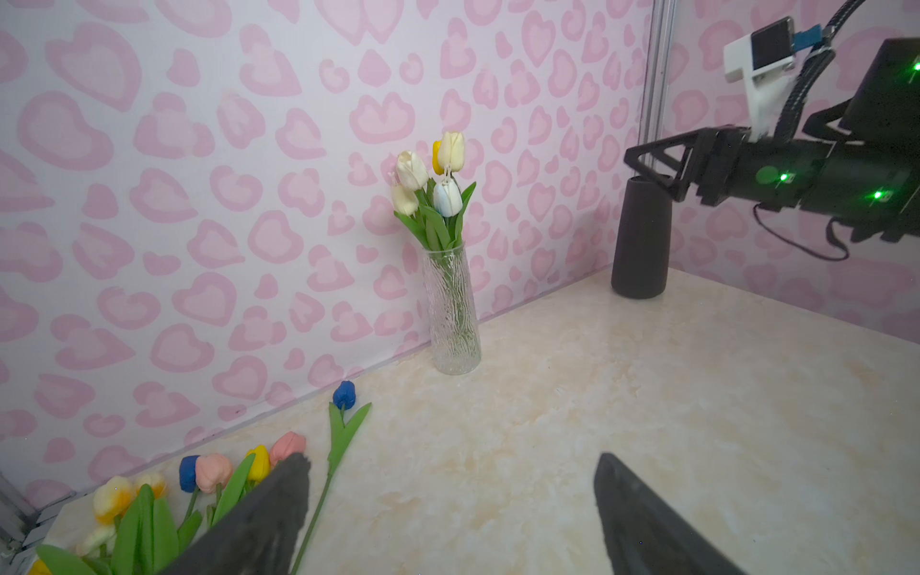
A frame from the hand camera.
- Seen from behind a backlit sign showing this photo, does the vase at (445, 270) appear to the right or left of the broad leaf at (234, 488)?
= left
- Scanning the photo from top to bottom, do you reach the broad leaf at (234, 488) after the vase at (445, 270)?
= yes
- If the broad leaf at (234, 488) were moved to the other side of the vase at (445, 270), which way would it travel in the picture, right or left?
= right
